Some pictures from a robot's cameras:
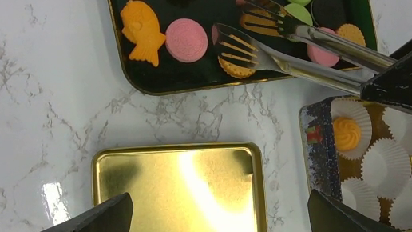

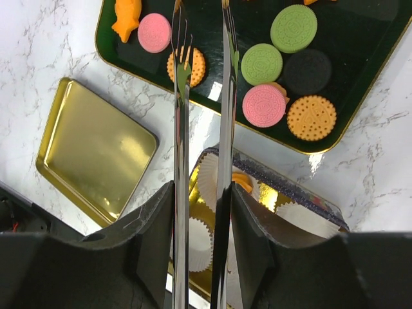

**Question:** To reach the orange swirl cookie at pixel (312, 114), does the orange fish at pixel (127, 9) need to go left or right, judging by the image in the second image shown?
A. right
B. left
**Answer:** A

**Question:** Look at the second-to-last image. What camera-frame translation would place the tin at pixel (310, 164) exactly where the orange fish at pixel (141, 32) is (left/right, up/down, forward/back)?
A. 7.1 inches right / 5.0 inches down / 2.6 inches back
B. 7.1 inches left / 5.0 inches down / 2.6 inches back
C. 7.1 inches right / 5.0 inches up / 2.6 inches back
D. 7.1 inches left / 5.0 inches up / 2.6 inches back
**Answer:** D

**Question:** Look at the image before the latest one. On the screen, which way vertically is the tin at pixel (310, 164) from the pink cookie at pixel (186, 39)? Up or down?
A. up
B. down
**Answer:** B

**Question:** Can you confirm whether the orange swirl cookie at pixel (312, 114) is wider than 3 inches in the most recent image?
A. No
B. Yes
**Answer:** A

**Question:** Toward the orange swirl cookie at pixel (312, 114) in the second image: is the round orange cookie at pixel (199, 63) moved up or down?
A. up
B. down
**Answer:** B

